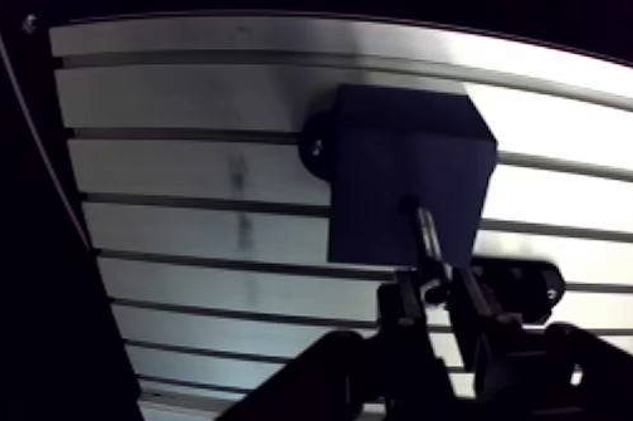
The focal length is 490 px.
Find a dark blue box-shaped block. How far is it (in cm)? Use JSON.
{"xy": [408, 164], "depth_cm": 21.5}
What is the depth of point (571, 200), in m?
0.302
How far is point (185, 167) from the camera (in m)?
0.296
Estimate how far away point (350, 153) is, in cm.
21.2
